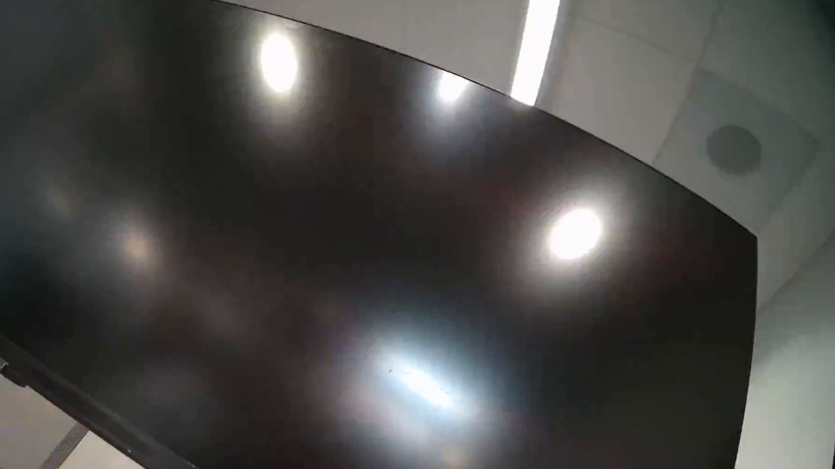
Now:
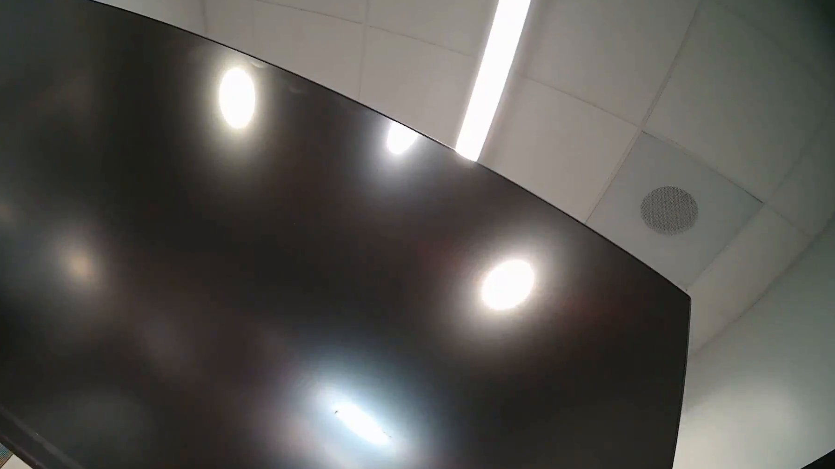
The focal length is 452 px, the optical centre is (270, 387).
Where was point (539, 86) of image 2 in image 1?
[591, 25]
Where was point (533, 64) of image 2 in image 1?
[582, 3]
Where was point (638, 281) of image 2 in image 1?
[706, 225]
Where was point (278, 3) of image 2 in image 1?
out of view
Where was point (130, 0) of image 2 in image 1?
out of view
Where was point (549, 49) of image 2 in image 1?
out of view
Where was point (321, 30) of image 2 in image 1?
out of view
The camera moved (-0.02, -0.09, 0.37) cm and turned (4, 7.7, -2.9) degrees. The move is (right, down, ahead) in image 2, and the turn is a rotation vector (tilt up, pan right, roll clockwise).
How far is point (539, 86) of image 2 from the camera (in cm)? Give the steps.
Same point in image 1: (591, 25)
Lens distortion: too large to triangulate
Estimated depth ≈ 159.7 cm
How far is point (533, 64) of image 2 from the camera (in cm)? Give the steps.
Same point in image 1: (582, 3)
Lens distortion: too large to triangulate
Estimated depth ≈ 154.9 cm
